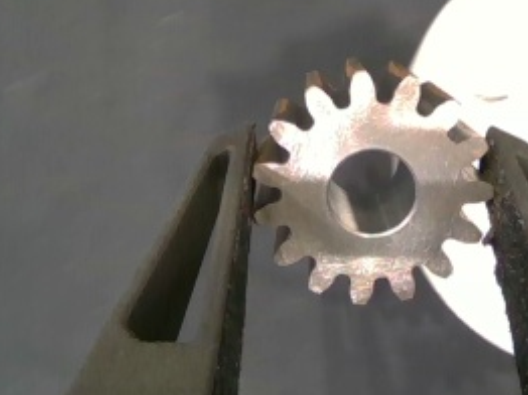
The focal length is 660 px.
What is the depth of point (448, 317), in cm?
20.5
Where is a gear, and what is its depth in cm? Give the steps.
Location: (333, 162)
Opposite edges: (284, 101), (451, 267)
Size in pixels = √((451 − 284)² + (267 − 101)²) = 235 px
Actual size ≈ 4.3 cm
Distance = focal length × actual size / size in pixels = 660 × 4.3 / 235 = 12.1 cm
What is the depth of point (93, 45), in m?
0.189
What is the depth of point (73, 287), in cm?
19.9
